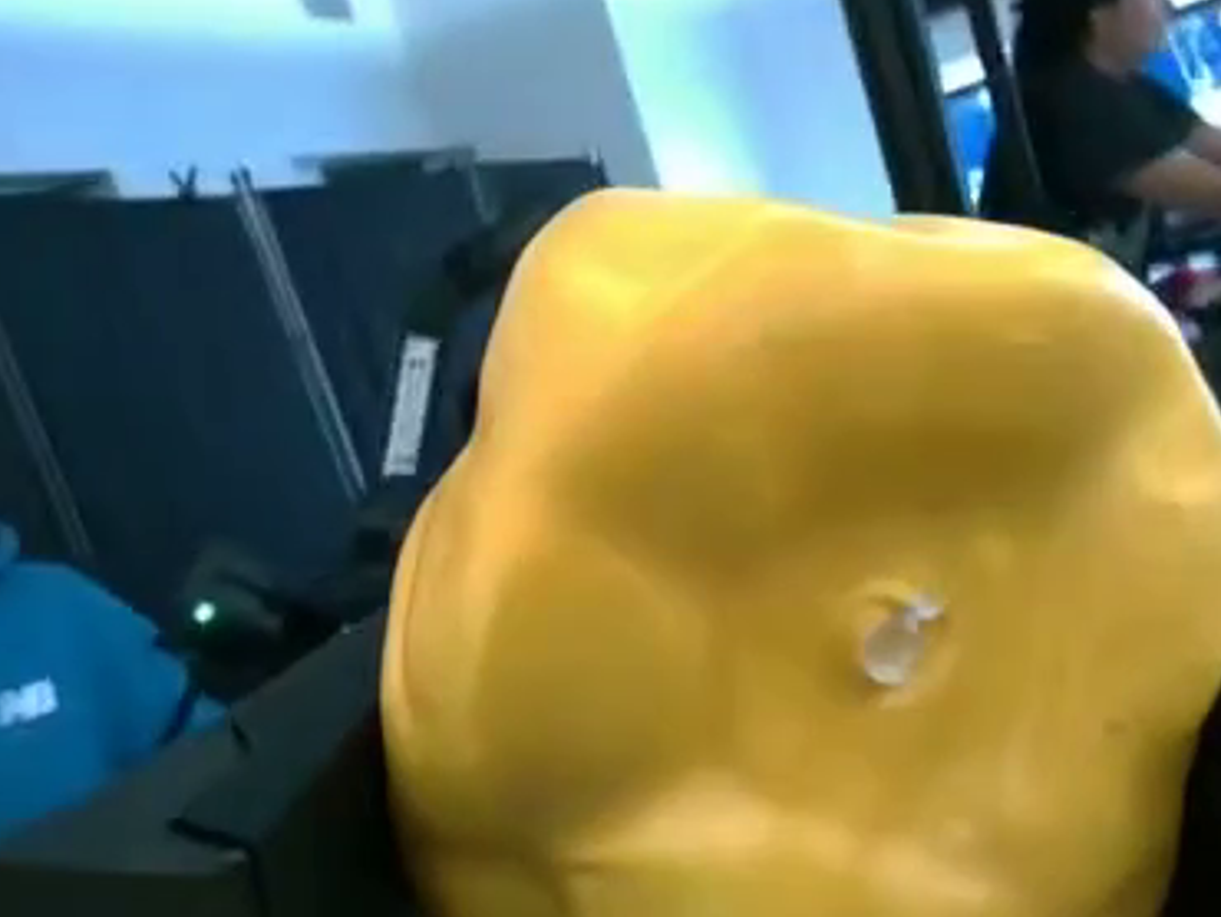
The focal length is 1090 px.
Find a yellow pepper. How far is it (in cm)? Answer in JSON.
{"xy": [803, 595], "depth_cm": 7.6}
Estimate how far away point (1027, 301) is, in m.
0.072
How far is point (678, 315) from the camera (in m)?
0.070
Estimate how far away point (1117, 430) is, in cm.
7.6
